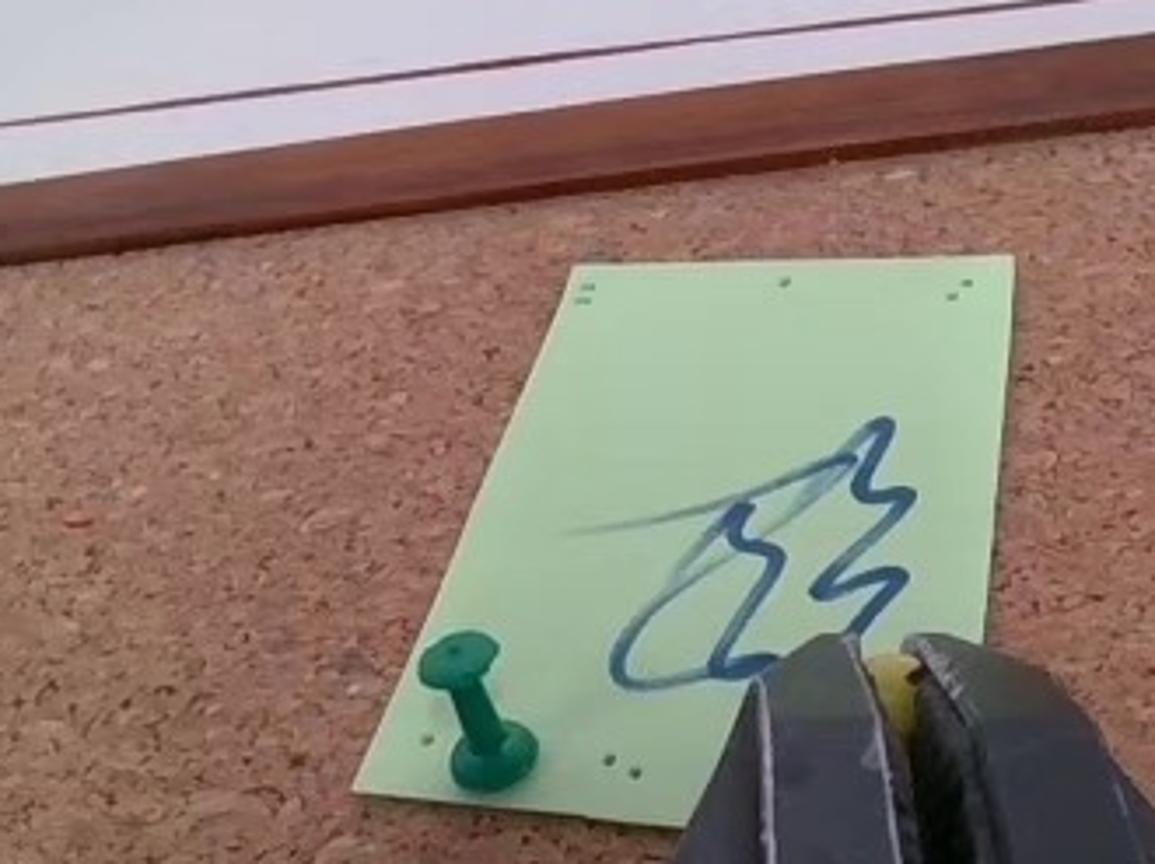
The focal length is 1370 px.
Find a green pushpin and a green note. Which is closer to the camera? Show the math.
Green pushpin: pixel (488, 725), depth ≈ 12.0 cm
Green note: pixel (743, 512), depth ≈ 14.2 cm
Depths: 12.0 < 14.2
Answer: green pushpin
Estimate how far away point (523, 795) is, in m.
0.123
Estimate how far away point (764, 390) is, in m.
0.154
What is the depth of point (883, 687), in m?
0.098
